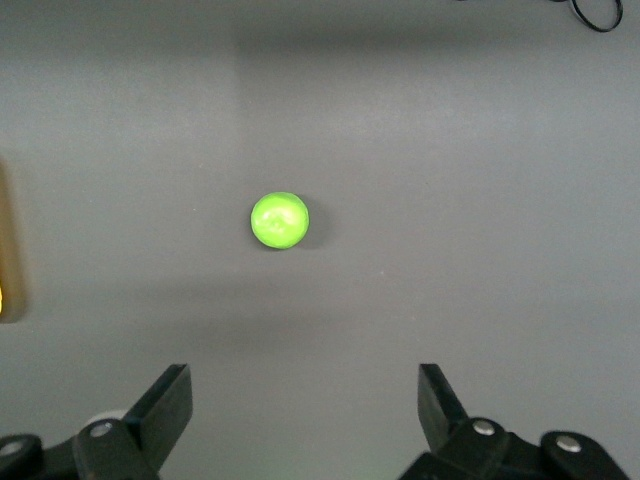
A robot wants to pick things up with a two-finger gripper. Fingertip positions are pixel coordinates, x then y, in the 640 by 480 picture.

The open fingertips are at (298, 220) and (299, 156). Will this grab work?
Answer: No

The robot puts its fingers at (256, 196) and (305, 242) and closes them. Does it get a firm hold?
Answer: Yes

